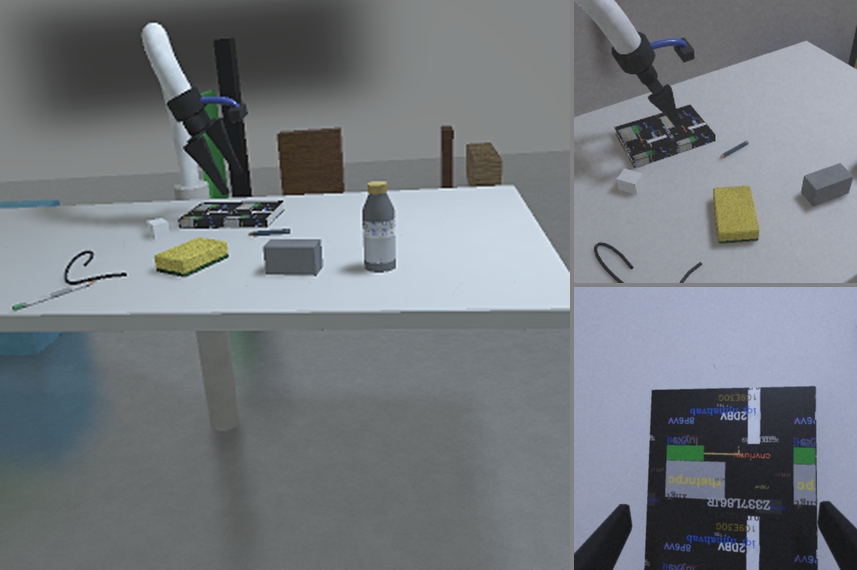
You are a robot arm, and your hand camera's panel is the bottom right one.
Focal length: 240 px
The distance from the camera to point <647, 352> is 9 inches.
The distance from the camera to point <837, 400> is 8 inches.
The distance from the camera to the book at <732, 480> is 7 inches.
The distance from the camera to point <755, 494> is 7 inches.
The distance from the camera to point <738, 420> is 8 inches.
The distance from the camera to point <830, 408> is 8 inches.
